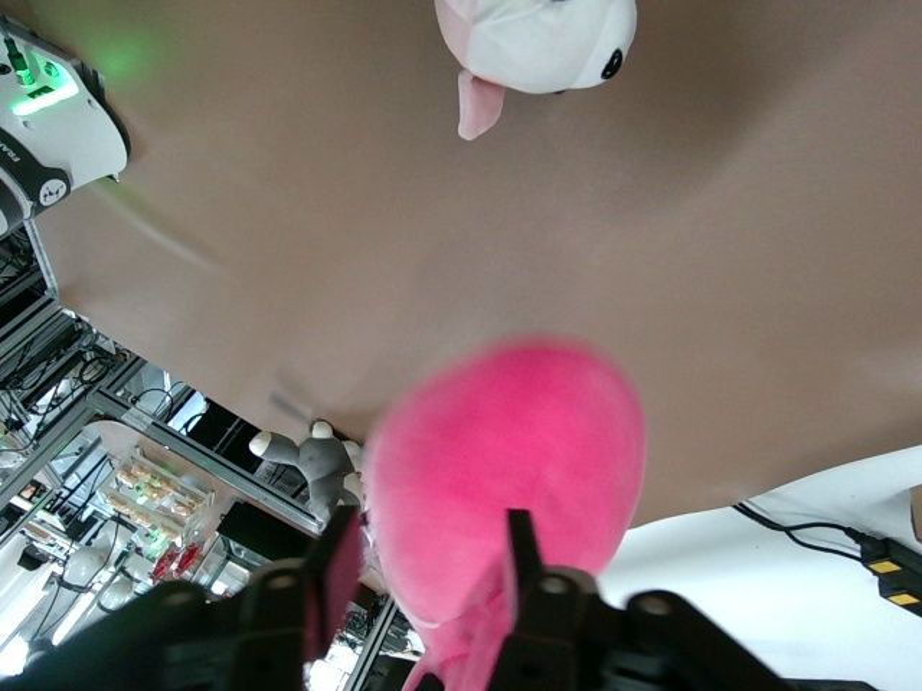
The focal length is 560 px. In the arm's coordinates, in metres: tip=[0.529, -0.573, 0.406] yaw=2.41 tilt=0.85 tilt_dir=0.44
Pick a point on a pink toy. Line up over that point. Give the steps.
Pink toy: at (533, 425)
Where the gripper would land: (670, 56)
Error right in the image ≈ 0.015 m (measured parallel to the ground, though from here the point appears left of the landing spot)
Error up in the image ≈ 0.016 m (measured parallel to the ground, though from here the point appears below the landing spot)
Image right, in the arm's axes = (cos(yaw), sin(yaw)) = (cos(2.41), sin(2.41)) = (-0.744, 0.668)
Image up, in the arm's axes = (-sin(yaw), cos(yaw)) = (-0.668, -0.744)
Move = error right × image right + error up × image up = 0.015 × (-0.744, 0.668) + 0.016 × (-0.668, -0.744) = (-0.022, -0.002) m
New position = tip + move = (0.529, -0.573) + (-0.022, -0.002) = (0.507, -0.575) m
Distance to move = √((-0.022)² + (-0.002)²) = 0.022 m
Lined up already (within 0.02 m)? 0.022 ≥ 0.02, so no
